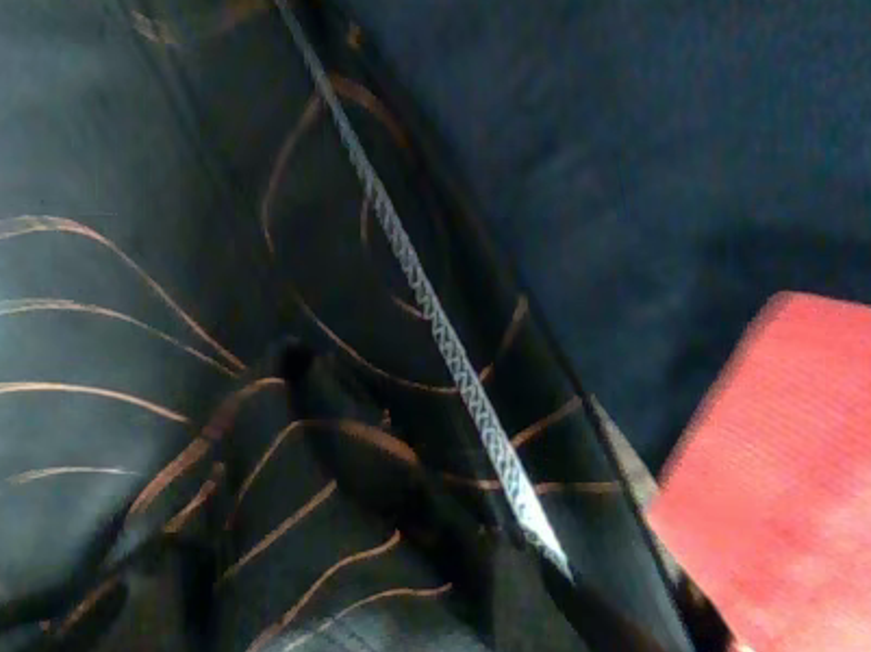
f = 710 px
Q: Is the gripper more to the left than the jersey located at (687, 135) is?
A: yes
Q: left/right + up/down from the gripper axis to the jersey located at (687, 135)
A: Move 42 millimeters right and 57 millimeters up.
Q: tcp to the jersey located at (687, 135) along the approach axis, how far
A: 14 millimeters in the pointing direction.
